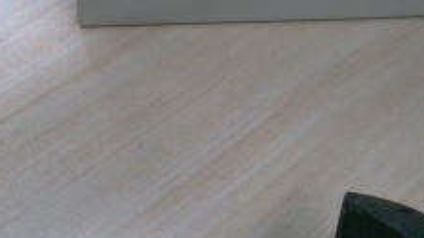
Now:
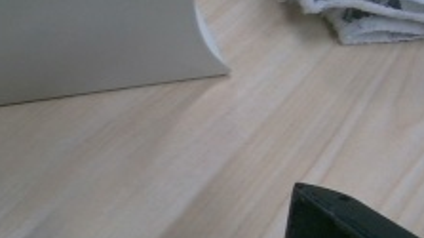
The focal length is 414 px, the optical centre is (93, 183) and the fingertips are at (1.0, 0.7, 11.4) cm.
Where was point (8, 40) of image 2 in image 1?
out of view
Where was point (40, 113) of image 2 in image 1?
[281, 35]
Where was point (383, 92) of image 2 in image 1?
out of view
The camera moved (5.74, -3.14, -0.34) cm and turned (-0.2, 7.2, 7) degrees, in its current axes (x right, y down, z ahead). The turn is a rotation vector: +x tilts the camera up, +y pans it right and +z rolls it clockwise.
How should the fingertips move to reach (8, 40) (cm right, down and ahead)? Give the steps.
In image 1: out of view, so can't triangulate
Estimated depth ~ 12.3 cm
Right of the camera = (x - centre x) * depth / focal length = (8 - 93) * 12.3 / 414 = -2.5 cm
Down from the camera = (y - centre y) * depth / focal length = (40 - 183) * 12.3 / 414 = -4.2 cm
From the fingertips = (right, down, depth) - fingertips = (-2.5, -4.2, 12.3) - (1.0, 0.7, 11.4) = (-3.5, -4.9, 0.9) cm
Between the fingers? no
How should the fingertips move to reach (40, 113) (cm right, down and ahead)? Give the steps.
In image 1: (281, 35)
Lens distortion: small
Without the rotation = (281, 35) rotated by (0.2, -7.2, -7) degrees = (203, 22)
Shift in x = 203 - 40 = 163 px
Pixels from centre = 203 - 93 = 110 px
Depth = (focal length * move right - pixels from centre * move ahead) / shift = (414 * 5.74 - 110 * (-0.34)) / 163 = (2376.36 - (-37.4)) / 163 = 2413.76 / 163 = 14.8 cm
Right of the camera = (x - centre x) * depth / focal length = (40 - 93) * 14.8 / 414 = -1.9 cm
Down from the camera = (y - centre y) * depth / focal length = (113 - 183) * 14.8 / 414 = -2.5 cm
From the fingertips = (right, down, depth) - fingertips = (-1.9, -2.5, 14.8) - (1.0, 0.7, 11.4) = (-2.9, -3.2, 3.4) cm
Between the fingers? no
